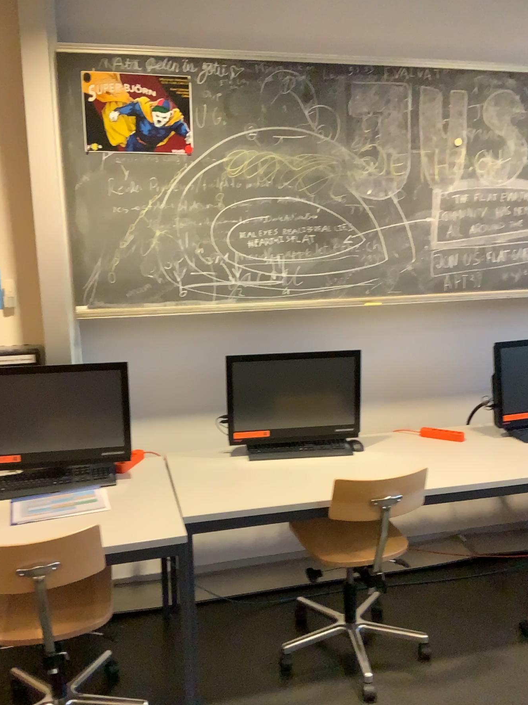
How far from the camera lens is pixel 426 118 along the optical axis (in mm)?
2785

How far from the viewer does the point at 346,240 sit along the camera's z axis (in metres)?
2.78

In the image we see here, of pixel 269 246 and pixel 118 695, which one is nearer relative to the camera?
pixel 118 695

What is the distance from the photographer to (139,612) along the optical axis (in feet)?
9.21

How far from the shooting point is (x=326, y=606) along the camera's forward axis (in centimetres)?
269

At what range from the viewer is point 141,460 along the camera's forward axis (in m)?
2.60

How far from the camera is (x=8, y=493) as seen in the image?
2288 mm

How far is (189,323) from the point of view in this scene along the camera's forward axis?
2911 millimetres

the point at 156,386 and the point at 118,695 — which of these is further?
the point at 156,386

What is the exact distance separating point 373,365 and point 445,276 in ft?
1.87

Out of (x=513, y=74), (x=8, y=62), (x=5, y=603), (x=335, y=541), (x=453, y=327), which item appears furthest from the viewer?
(x=453, y=327)

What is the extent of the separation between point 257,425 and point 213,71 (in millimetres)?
1457

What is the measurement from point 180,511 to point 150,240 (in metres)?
1.11

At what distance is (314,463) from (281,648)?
735 millimetres

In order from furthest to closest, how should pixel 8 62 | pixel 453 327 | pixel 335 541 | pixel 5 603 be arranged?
pixel 453 327 > pixel 8 62 > pixel 335 541 > pixel 5 603

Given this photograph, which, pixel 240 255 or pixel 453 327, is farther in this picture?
pixel 453 327

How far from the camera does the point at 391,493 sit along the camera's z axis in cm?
221

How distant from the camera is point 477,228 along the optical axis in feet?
9.59

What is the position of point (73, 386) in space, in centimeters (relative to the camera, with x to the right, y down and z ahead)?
(-71, 13, 237)

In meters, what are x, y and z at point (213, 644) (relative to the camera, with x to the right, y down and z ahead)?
(-0.21, 1.19, 2.57)

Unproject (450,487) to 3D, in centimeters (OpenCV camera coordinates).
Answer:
(70, 50, 235)

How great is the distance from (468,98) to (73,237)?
1826 mm

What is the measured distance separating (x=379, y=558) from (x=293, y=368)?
2.69 feet
